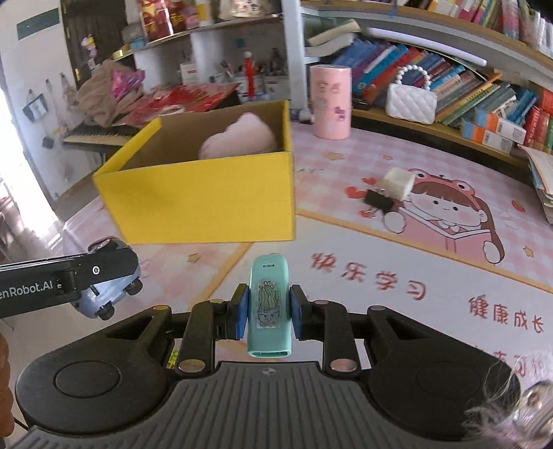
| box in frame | 1 |
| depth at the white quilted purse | 19.0 inches |
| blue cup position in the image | no blue cup visible |
